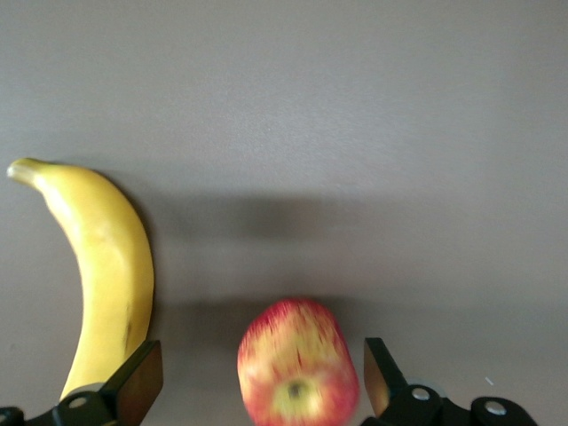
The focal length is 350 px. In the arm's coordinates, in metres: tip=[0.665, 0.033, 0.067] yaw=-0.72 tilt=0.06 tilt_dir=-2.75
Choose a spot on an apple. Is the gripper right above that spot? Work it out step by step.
Apple: pixel (297, 368)
Where the gripper would land: (270, 318)
Gap right in the image: about 0.015 m
Gap up in the image: about -0.020 m
Image right, in the arm's axes = (cos(yaw), sin(yaw)) = (cos(-0.72), sin(-0.72)) = (0.752, -0.659)
Image up, in the arm's axes = (-sin(yaw), cos(yaw)) = (0.659, 0.752)
Move = gap right * image right + gap up * image up = 0.015 * (0.752, -0.659) + (-0.020) * (0.659, 0.752) = (-0.002, -0.025) m
Target = tip + move = (0.665, 0.033) + (-0.002, -0.025) = (0.663, 0.008) m
Length of the move = sqrt((-0.002)^2 + (-0.025)^2) = 0.025 m
Lined up (within 0.02 m)? 0.025 >= 0.02, so no
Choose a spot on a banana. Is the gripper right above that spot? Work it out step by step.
Banana: pixel (106, 274)
Where the gripper would land: (270, 318)
Gap right in the image: about -0.096 m
Gap up in the image: about 0.025 m
Image right, in the arm's axes = (cos(yaw), sin(yaw)) = (cos(-0.72), sin(-0.72)) = (0.752, -0.659)
Image up, in the arm's axes = (-sin(yaw), cos(yaw)) = (0.659, 0.752)
Move = gap right * image right + gap up * image up = -0.096 * (0.752, -0.659) + 0.025 * (0.659, 0.752) = (-0.056, 0.082) m
Target = tip + move = (0.665, 0.033) + (-0.056, 0.082) = (0.609, 0.115) m
Length of the move = sqrt((-0.056)^2 + 0.082^2) = 0.099 m
Lined up (within 0.02 m)? 0.099 >= 0.02, so no
